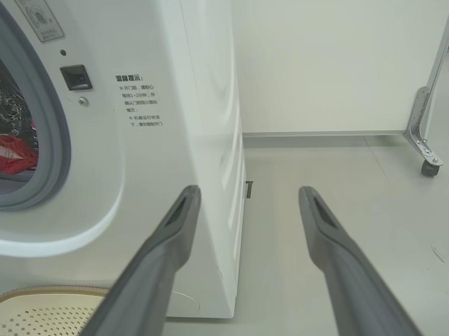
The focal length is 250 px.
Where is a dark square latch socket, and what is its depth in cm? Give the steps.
Position in the image: (75, 77)
Edges: (71, 66), (81, 89)
Apparent size = sqrt((81 - 71)^2 + (89 - 66)^2) = 25 px
Real size: about 2.0 cm
Distance = focal length * real size / apparent size = 250 * 2.0 / 25 = 20.0 cm
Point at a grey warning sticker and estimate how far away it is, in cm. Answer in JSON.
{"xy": [34, 14], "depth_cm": 18.6}
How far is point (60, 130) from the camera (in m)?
0.249
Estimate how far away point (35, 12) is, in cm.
18.5
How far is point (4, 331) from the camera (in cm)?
40.2
